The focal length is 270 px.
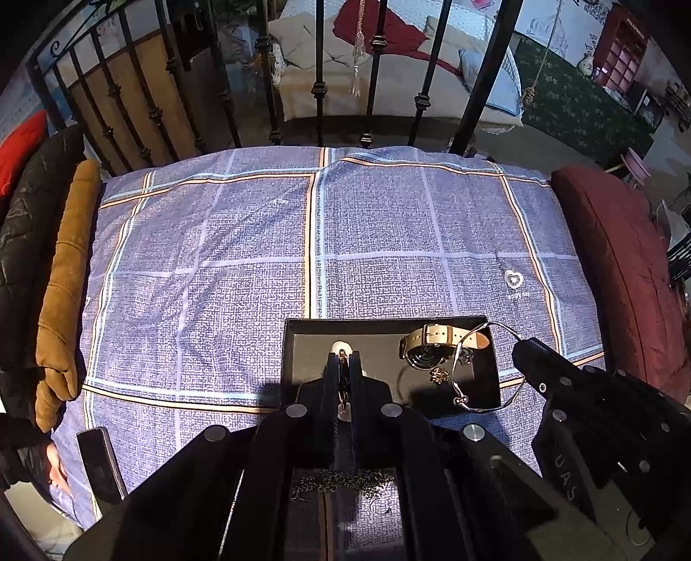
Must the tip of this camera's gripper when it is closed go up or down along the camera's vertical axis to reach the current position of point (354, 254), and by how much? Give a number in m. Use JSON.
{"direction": "up", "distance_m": 0.078}

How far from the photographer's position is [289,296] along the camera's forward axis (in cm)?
28.8

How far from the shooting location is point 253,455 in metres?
0.059

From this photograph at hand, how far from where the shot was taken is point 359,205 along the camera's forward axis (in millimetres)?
339

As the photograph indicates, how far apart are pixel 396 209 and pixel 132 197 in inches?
17.55

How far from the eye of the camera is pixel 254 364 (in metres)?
0.251

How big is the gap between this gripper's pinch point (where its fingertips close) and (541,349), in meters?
0.114

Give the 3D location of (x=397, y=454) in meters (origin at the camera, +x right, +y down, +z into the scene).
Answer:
(0.015, 0.047, 0.065)

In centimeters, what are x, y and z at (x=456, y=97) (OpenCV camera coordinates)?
(46.1, -80.3, 81.1)

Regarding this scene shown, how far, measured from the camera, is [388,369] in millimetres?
259

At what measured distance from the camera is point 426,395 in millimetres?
248

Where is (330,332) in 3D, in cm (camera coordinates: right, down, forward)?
(-1.5, 4.2, 26.6)

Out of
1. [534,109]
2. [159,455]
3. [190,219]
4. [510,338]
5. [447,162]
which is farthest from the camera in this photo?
[534,109]

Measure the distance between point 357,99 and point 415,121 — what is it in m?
0.482

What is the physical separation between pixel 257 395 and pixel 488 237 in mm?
354

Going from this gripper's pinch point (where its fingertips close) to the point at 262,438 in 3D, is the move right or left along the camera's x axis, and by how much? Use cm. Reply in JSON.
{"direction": "left", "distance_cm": 2.4}

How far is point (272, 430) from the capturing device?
0.070m

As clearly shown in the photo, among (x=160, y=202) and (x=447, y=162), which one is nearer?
(x=160, y=202)

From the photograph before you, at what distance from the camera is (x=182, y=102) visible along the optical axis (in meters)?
0.443

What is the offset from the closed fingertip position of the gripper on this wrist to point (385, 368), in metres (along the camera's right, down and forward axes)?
(0.042, 0.045, 0.129)

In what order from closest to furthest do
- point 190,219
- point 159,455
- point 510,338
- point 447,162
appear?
point 159,455 → point 510,338 → point 190,219 → point 447,162

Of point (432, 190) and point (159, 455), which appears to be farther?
point (432, 190)

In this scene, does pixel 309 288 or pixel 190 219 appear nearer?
pixel 309 288

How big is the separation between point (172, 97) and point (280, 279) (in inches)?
24.61

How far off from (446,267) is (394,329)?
112 mm

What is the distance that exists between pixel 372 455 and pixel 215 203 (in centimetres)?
37.0

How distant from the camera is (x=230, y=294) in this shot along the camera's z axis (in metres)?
0.281
